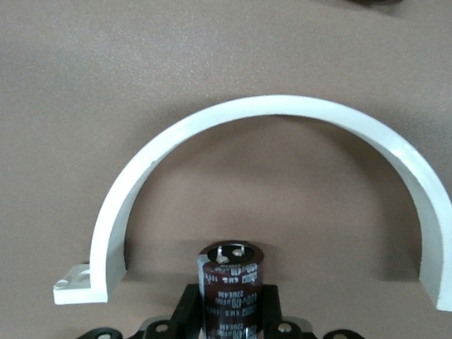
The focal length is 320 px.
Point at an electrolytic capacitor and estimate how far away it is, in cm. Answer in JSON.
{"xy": [229, 293], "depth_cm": 13.4}
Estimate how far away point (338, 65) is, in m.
0.136
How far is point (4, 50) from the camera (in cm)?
13.6
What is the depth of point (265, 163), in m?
0.149
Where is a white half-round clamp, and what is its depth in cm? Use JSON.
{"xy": [272, 107], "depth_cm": 12.0}
